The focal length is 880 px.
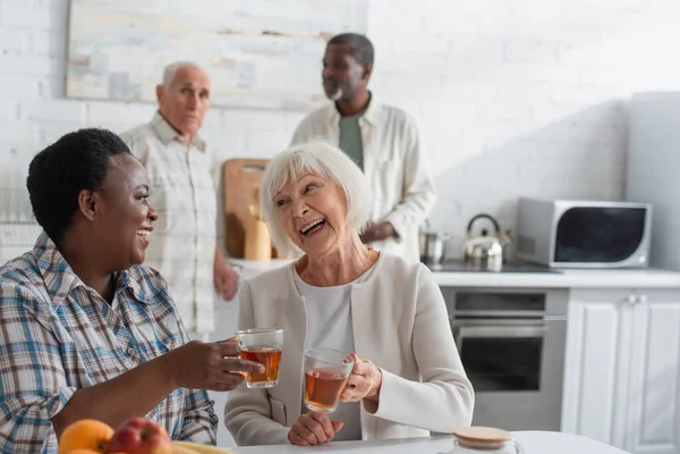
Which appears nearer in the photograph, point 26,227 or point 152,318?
point 152,318

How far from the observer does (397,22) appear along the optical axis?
4.20 metres

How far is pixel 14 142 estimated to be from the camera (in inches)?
147

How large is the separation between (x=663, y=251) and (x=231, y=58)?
2.32 metres

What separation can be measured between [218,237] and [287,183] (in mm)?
2070

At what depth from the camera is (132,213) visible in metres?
1.64

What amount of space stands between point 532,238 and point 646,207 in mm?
563

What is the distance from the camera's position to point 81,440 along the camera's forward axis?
1107mm

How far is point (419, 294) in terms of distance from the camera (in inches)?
78.0

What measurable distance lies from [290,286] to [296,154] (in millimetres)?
303

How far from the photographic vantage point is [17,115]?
374 centimetres

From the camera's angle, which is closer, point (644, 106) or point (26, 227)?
point (26, 227)

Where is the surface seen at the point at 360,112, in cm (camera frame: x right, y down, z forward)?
(8, -46, 354)

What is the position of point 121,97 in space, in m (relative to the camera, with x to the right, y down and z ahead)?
(-0.95, -0.57, 3.85)

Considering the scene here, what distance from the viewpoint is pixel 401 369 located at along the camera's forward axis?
1971 mm

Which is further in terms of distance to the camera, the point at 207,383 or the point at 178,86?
the point at 178,86

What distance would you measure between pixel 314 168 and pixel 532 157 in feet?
8.81

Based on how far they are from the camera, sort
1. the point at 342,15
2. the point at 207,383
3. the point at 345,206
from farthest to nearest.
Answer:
the point at 342,15 > the point at 345,206 > the point at 207,383

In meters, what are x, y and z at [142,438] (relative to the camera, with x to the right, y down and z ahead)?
(-0.24, 0.26, 1.07)

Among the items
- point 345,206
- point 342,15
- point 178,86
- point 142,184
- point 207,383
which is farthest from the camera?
point 342,15

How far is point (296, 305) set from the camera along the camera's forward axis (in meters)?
2.01

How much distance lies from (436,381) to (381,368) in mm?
126

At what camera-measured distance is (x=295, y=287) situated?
2.03 metres
